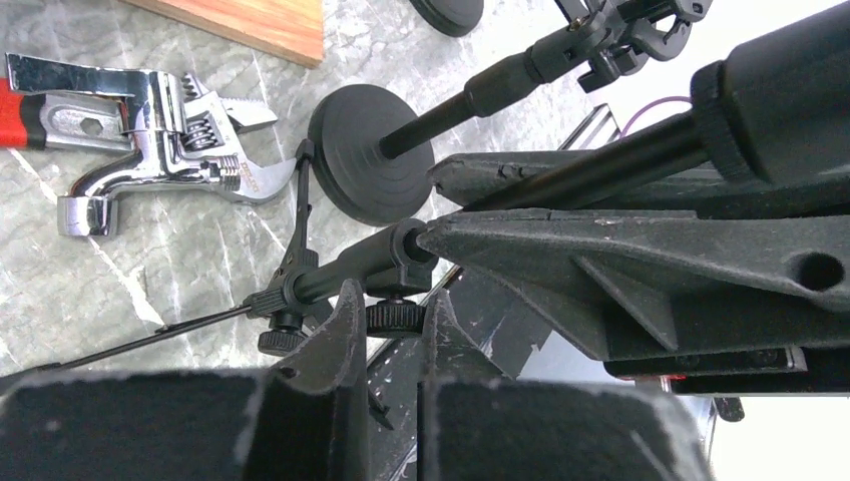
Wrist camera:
does the gripper's pointing line pass within 2 inches of the wooden board located at [276, 25]
(yes/no)
No.
What is the projected distance from the fingertips to the wooden board located at [276, 25] along the approach direction?
8.3 inches.
